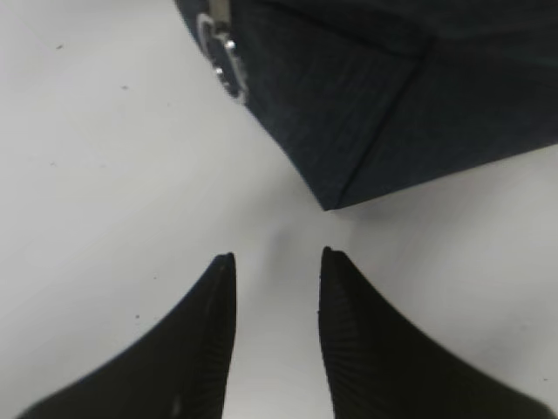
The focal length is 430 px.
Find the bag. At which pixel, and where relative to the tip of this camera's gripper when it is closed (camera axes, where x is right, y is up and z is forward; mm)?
(383, 88), offset (27, 52, -11)

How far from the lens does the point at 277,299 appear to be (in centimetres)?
17.9

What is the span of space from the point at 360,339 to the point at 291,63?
7.4cm

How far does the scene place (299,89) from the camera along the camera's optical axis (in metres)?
0.125

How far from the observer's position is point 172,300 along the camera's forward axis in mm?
177

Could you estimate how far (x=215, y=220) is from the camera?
0.616 feet

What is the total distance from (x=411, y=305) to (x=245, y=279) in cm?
7.1

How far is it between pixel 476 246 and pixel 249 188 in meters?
0.103

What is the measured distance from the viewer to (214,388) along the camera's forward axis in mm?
90

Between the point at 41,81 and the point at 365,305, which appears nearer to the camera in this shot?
the point at 365,305

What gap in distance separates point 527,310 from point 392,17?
14.7 cm

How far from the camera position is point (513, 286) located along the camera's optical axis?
184 mm

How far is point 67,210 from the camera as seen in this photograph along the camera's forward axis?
185 mm

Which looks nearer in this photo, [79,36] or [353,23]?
[353,23]

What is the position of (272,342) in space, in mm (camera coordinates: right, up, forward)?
(-3, -60, 174)

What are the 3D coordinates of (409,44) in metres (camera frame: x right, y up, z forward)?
(0.029, 0.033, 0.097)

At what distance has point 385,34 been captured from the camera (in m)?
0.097

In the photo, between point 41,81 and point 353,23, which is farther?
point 41,81
